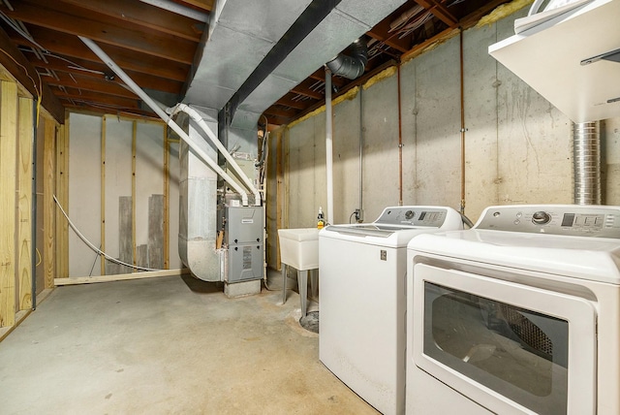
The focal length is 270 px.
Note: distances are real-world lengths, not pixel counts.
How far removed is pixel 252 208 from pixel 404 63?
86.3 inches

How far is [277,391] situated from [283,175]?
329cm

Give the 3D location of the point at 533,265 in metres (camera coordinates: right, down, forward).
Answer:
(0.67, 0.17, 0.81)

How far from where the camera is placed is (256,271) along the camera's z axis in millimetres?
3326

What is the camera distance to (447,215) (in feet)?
5.34

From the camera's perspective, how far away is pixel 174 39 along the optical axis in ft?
8.16

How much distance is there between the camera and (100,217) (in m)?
3.99

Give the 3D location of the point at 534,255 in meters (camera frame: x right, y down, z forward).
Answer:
(0.67, 0.14, 0.82)

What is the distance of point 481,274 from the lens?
0.95m

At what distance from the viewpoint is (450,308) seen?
42.3 inches

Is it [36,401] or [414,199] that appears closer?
[36,401]

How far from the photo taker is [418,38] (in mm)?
2377

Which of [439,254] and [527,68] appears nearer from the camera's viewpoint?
[527,68]

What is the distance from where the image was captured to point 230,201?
11.0 feet

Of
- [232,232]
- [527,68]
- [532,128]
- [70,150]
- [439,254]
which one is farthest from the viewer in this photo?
[70,150]

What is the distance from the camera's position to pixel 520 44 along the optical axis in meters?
0.73

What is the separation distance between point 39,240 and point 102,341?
1.93 meters

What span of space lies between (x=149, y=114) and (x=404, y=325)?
4.57 meters

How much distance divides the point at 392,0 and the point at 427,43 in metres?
0.94

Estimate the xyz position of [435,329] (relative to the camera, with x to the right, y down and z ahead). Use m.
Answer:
(0.52, 0.50, 1.12)

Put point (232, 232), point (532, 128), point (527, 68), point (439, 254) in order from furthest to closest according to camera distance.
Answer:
point (232, 232)
point (532, 128)
point (439, 254)
point (527, 68)

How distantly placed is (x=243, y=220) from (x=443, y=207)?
88.1 inches

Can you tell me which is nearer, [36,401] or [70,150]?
[36,401]
